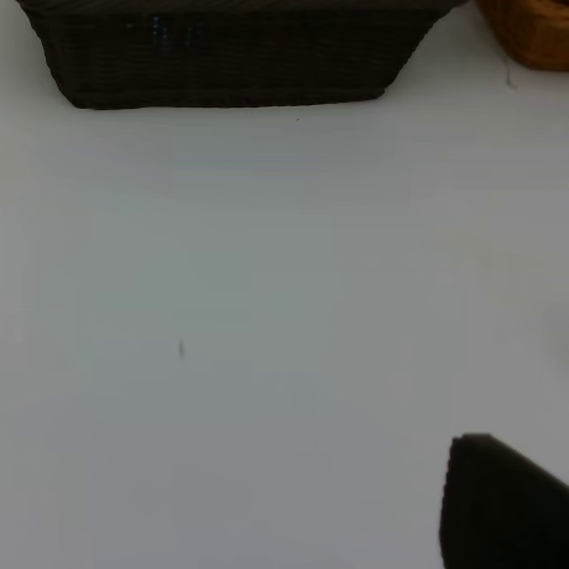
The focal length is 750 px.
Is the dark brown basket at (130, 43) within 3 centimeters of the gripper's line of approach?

no

